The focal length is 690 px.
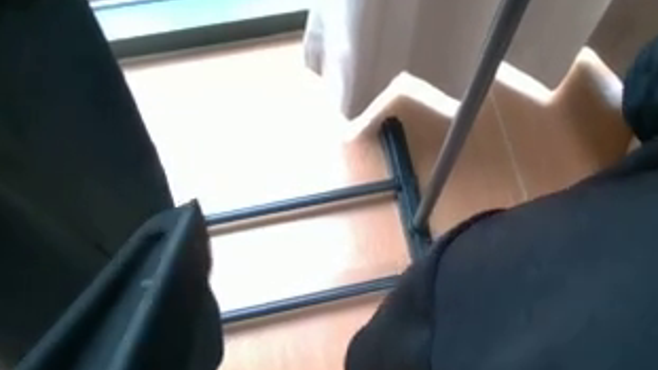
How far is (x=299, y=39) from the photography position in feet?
4.113

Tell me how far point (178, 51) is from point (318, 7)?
0.330 m

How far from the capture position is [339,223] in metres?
1.112

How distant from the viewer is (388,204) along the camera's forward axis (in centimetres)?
112.6

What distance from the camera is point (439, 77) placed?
1146mm

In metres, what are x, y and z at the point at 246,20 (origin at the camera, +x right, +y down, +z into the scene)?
(-0.136, -0.277, 1.212)

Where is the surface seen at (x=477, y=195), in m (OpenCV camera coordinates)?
(0.247, 0.017, 1.129)

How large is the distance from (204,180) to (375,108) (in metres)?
0.310

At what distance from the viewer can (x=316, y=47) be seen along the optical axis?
1.112m

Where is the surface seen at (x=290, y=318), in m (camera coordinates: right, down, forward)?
(-0.057, 0.205, 1.054)

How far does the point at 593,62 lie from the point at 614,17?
0.588 feet

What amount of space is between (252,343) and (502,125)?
21.93 inches

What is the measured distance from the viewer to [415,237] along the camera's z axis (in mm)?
1083

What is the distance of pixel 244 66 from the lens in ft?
4.024

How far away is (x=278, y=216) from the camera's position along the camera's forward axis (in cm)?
111.4

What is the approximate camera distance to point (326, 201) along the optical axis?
112.2cm
